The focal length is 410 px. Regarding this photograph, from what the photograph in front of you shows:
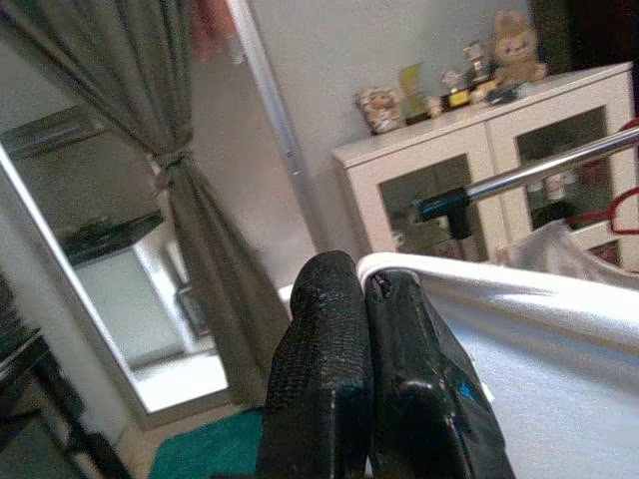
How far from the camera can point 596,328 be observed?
8.8cm

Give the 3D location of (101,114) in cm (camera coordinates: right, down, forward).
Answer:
(-63.8, -36.8, 115.5)

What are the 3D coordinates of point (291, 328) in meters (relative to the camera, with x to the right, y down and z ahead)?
(-0.006, 0.016, 0.072)

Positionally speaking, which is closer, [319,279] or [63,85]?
[319,279]

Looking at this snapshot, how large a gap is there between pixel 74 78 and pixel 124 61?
0.478 ft

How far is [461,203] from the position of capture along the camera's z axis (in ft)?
1.375

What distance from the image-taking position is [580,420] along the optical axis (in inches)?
3.50

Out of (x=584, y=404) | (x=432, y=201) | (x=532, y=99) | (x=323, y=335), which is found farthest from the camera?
(x=532, y=99)

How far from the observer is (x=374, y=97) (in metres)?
1.261

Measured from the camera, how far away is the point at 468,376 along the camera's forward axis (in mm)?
64

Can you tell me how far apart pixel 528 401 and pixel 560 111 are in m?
1.034

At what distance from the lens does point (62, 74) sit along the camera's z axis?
1.097 metres

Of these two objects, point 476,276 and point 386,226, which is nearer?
point 476,276

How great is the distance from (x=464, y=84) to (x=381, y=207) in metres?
0.561

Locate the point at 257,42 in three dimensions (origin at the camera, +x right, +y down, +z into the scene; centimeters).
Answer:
(-20.3, -62.1, 124.8)

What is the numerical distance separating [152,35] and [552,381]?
4.228 ft

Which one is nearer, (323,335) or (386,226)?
(323,335)

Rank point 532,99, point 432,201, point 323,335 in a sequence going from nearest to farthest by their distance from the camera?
1. point 323,335
2. point 432,201
3. point 532,99

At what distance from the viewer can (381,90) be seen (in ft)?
4.132

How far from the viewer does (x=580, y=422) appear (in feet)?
0.291

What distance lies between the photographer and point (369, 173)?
37.75 inches

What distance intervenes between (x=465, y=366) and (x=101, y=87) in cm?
131.4

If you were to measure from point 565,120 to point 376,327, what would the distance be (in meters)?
1.102
